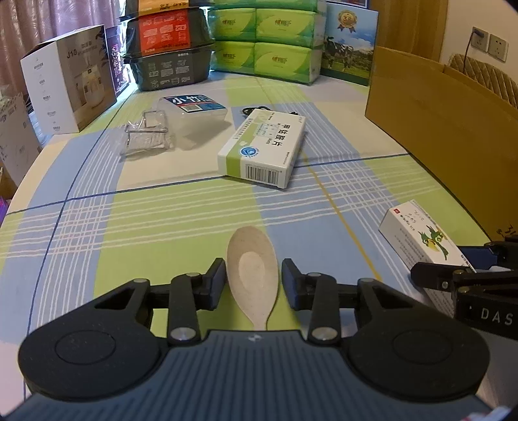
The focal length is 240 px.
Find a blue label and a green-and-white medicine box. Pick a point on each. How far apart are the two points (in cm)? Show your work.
Blue label: pixel (189, 103), depth ≈ 27.0 cm
Green-and-white medicine box: pixel (261, 152), depth ≈ 23.3 cm
Offset in the image plane ≈ 11.3 cm
Depth offset = 27.0 - 23.3 = 3.7 cm
Straight-line distance = √(offset in the image plane² + depth offset²) = √(11.3² + 3.7²) = 11.9 cm
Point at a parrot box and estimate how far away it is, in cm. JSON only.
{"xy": [407, 227], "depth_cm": 16.2}
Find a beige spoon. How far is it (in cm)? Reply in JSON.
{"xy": [252, 272], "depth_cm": 15.3}
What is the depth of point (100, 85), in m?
0.356
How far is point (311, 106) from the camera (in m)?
0.383
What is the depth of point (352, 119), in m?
0.354
